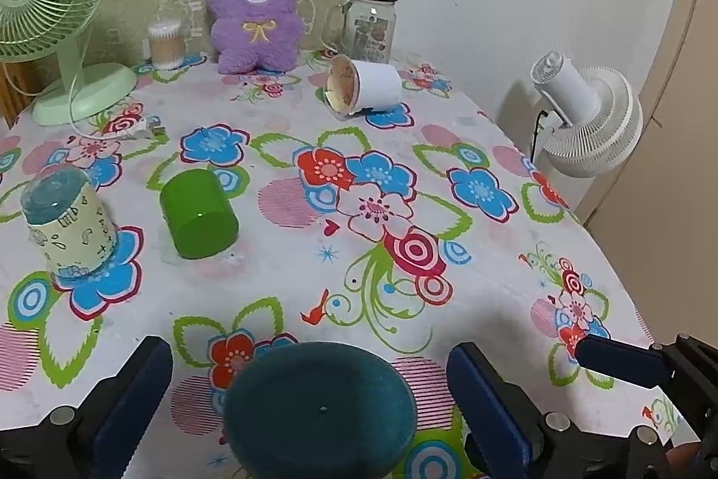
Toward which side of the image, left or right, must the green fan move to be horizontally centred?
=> Right.
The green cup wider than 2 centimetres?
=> Yep.
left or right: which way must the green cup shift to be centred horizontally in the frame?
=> Right.
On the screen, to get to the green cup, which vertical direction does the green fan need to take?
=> Down.
